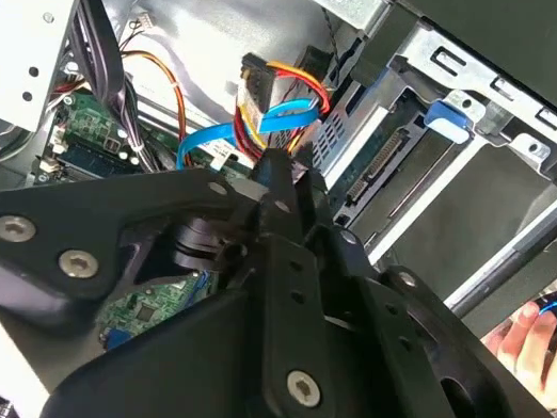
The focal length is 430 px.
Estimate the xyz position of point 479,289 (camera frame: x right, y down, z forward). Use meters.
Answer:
(0.092, 0.037, 0.197)

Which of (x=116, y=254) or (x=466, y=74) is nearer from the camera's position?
(x=116, y=254)

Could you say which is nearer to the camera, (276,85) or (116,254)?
(116,254)

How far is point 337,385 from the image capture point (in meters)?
0.076

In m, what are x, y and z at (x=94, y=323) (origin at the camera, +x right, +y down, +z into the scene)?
(-0.031, 0.019, 0.069)

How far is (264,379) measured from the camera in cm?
6.1

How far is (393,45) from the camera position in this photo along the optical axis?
136 mm

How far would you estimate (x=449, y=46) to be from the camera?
13.7 centimetres

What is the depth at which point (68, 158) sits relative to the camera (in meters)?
0.293

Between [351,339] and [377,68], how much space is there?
0.091 meters

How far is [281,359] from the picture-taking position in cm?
6.5

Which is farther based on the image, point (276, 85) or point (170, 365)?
point (276, 85)

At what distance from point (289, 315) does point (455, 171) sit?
0.130 meters

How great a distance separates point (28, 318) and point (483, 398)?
0.091 m

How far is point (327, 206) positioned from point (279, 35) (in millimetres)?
194

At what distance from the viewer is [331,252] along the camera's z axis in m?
0.121

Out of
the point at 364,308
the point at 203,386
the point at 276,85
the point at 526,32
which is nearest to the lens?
the point at 203,386

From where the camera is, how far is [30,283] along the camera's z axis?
6.1cm

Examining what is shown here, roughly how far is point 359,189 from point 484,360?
9.8cm

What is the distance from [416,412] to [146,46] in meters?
0.288

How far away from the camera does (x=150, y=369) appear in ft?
0.202

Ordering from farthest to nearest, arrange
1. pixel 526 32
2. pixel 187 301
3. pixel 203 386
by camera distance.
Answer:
pixel 187 301, pixel 526 32, pixel 203 386

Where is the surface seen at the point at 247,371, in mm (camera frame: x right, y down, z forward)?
(-5, 26, 67)
